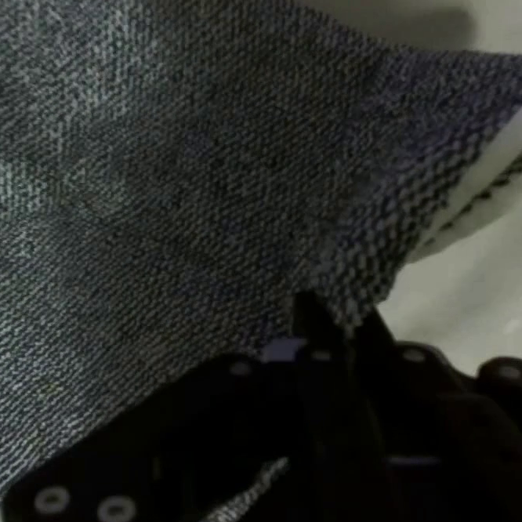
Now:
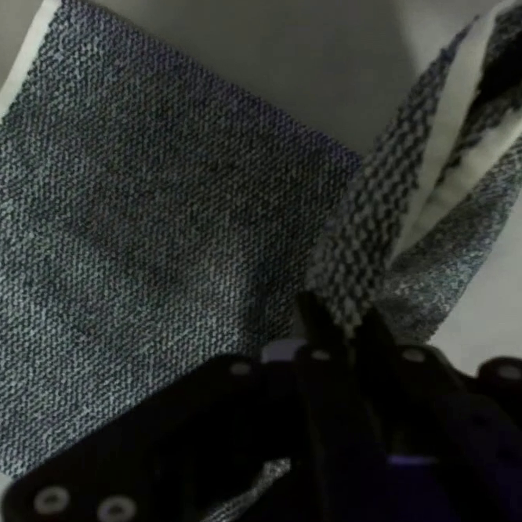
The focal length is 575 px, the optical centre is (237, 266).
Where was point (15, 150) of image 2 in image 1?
out of view
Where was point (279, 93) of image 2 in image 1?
out of view
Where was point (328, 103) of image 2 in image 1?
out of view
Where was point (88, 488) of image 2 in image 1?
on the gripper
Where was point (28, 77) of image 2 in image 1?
out of view
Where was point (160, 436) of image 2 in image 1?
on the gripper
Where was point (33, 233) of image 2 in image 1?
out of view
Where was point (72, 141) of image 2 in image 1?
out of view
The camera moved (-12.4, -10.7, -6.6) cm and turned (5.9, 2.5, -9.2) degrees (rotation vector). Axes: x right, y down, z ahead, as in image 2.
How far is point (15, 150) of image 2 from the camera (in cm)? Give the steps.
Same point in image 1: out of view, so can't triangulate
Depth ~ 29.3 cm
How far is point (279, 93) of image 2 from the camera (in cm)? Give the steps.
Same point in image 1: out of view, so can't triangulate
Depth ~ 31.3 cm
